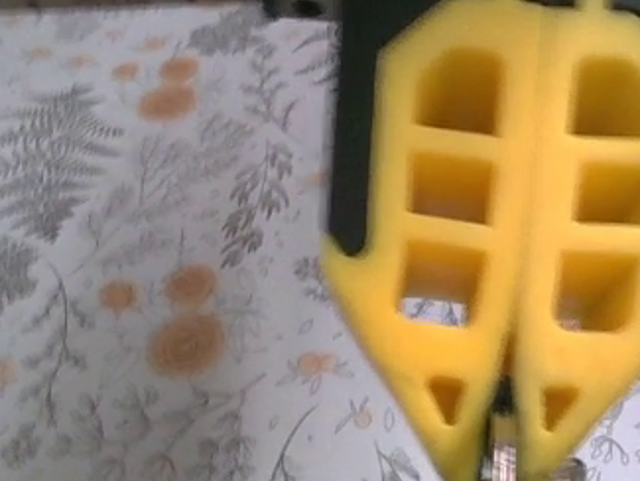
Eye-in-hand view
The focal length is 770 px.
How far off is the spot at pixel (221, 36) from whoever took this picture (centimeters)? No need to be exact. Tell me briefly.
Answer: Maybe 61 centimeters.
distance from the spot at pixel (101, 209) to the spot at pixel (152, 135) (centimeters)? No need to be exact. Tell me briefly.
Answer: ~7 centimeters
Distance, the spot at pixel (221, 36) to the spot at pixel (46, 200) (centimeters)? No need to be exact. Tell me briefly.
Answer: Roughly 20 centimeters in a straight line.
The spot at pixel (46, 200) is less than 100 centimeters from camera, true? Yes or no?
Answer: yes
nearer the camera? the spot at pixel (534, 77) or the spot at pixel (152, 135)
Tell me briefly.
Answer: I'd say the spot at pixel (534, 77).
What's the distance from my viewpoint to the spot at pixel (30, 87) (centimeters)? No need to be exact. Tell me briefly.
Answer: Roughly 59 centimeters from the viewpoint.
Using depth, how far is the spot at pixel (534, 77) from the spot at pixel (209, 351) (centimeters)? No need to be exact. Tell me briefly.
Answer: approx 32 centimeters
